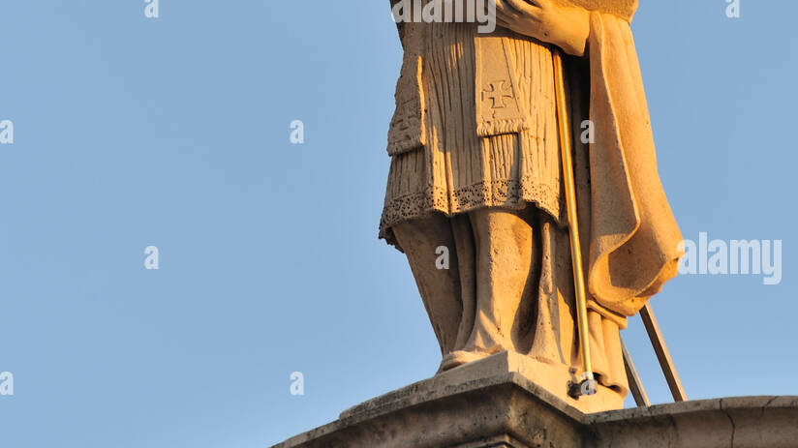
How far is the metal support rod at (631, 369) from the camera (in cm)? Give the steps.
Edge pixels: (620, 337), (649, 407)
True span ~ 34.8 cm
Apparent span = sqrt((649 - 620)**2 + (407 - 337)**2) = 76 px
Focal length ~ 2860 px
Distance = focal length * true span / apparent span = 2860 * 34.8 / 76 = 1309.6 cm
